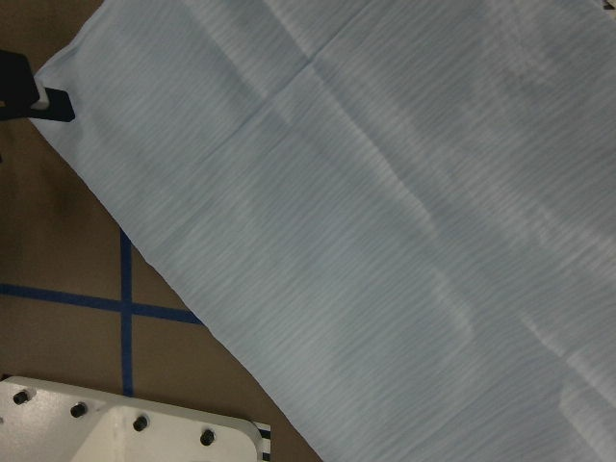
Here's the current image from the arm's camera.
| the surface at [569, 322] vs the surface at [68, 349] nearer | The surface at [569, 322] |
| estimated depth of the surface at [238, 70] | 31.7 cm |
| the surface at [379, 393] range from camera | 32.4 cm |
